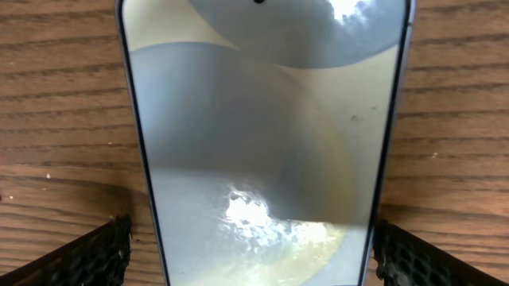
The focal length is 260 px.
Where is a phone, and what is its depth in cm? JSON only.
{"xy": [264, 78], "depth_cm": 7.2}
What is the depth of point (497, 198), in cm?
9.0
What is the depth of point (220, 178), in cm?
8.3
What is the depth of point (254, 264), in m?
0.095
